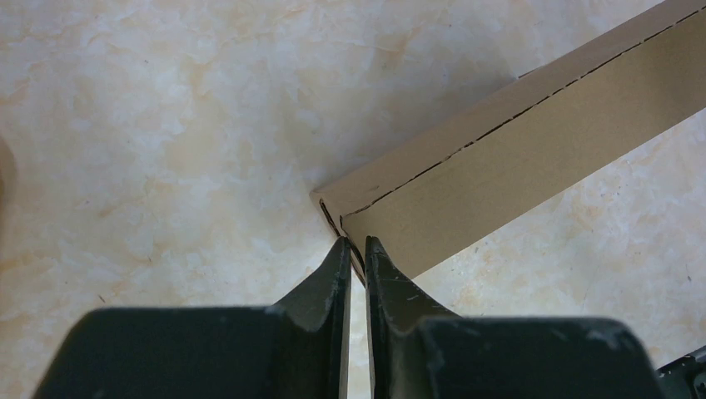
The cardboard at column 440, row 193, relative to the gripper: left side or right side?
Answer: right
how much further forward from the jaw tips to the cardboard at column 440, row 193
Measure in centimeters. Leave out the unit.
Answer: 3.6
